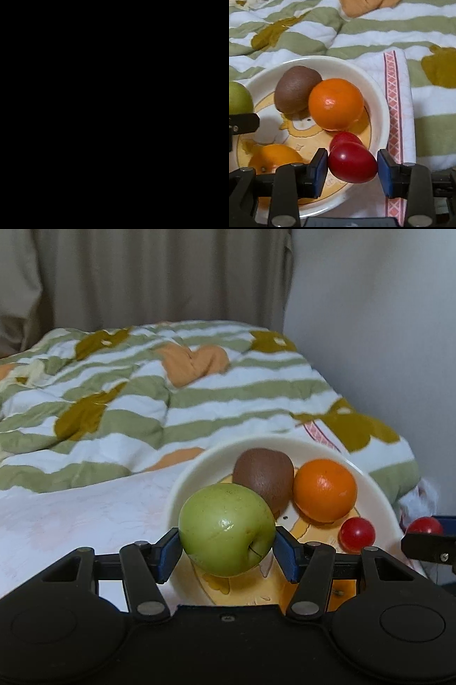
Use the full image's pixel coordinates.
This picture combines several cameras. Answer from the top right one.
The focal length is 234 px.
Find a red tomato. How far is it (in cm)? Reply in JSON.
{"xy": [353, 165], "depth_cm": 13.3}
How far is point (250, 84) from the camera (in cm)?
28.1
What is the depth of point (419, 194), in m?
0.073
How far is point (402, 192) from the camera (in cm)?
9.7
